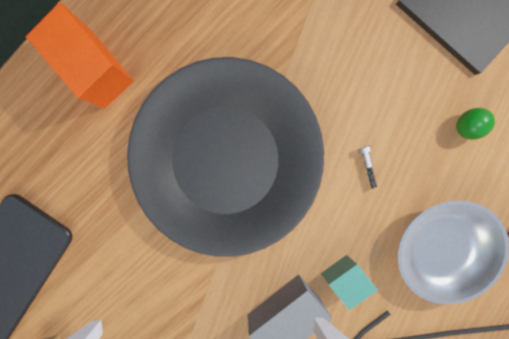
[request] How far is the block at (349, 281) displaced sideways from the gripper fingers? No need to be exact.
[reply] Right: 0.11m.
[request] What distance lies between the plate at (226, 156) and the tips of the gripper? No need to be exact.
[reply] About 0.18m.
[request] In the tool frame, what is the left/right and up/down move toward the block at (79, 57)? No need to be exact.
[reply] Left: 0.10m / up: 0.15m.
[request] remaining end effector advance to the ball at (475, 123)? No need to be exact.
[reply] About 0.13m.
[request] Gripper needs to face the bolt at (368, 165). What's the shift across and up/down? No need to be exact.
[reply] Right: 0.13m / up: 0.07m.
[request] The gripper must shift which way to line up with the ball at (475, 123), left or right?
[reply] Right.
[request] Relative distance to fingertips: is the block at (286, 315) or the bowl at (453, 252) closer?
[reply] The block.
